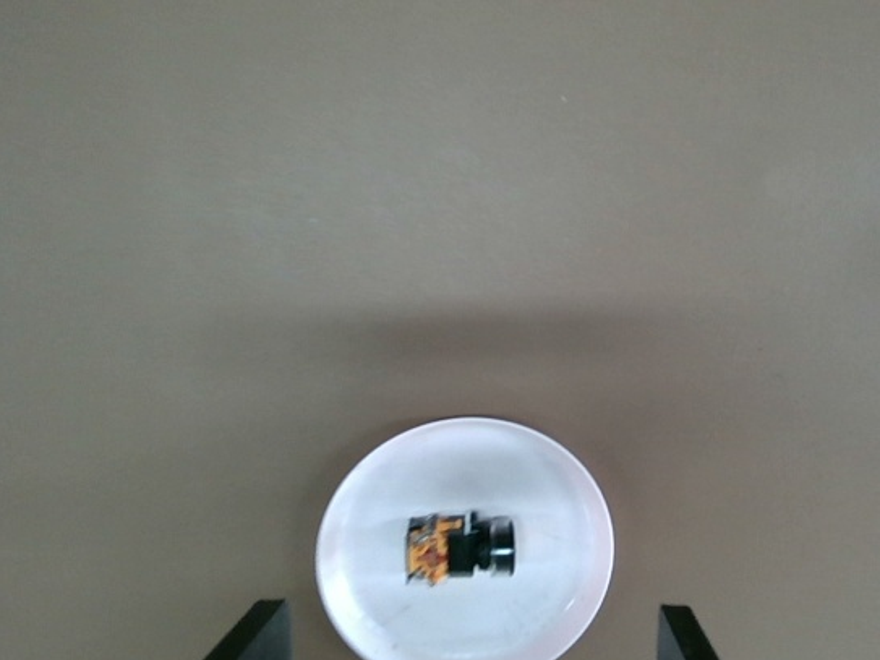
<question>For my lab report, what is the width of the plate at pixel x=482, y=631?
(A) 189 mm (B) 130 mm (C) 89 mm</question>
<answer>A</answer>
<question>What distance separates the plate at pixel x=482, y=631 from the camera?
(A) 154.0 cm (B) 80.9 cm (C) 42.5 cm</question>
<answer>C</answer>
